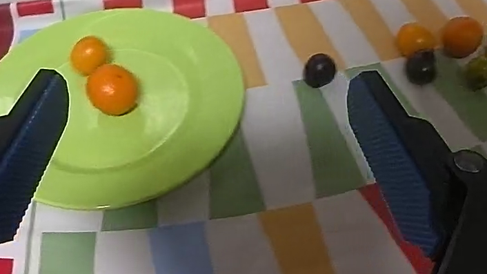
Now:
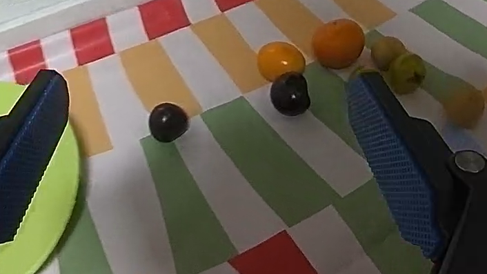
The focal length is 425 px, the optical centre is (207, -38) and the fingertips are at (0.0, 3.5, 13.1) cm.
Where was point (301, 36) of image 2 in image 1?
[431, 25]
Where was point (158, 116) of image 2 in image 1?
[314, 64]
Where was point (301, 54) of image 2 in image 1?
[434, 37]
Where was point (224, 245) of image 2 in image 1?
[356, 176]
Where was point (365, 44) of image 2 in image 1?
[481, 42]
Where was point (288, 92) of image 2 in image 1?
[421, 65]
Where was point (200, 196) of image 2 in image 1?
[340, 135]
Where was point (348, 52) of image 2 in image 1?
[469, 45]
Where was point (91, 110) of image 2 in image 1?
[248, 51]
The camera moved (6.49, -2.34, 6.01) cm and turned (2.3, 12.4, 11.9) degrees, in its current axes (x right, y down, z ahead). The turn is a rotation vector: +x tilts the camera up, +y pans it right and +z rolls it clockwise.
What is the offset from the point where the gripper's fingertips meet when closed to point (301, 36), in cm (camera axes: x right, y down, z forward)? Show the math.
Match in image 1: (431, 25)
Lens distortion: large, but it mostly cancels out here
With the camera's turn undone = (431, 25) rotated by (-2.3, -12.4, -11.9) degrees = (334, 2)
Shift in y = 2 - 36 = -34 px
Pixels from centre = 2 - (-38) = 40 px
Depth = (focal length * move down - pixels from centre * move ahead) / shift = (425 * (-2.34) - 40 * 6.01) / (-34) = (-994.5 - 240.4) / (-34) = -1234.9 / (-34) = 36.3 cm
Right of the camera ≈ 8.3 cm
Down from the camera ≈ 6.5 cm
From the fingertips = (right, down, depth) - fingertips = (8.3, 6.5, 36.3) - (0.0, 3.5, 13.1) = (8.3, 3.0, 23.2) cm
Between the fingers? no
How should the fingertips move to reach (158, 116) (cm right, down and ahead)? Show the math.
Match in image 1: (314, 64)
Lens distortion: too large to triangulate
Depth by eye ≈ 27.5 cm
Right of the camera ≈ -3.4 cm
Down from the camera ≈ 10.5 cm
From the fingertips = (right, down, depth) - fingertips = (-3.4, 10.5, 27.5) - (0.0, 3.5, 13.1) = (-3.4, 7.0, 14.4) cm
Between the fingers? no
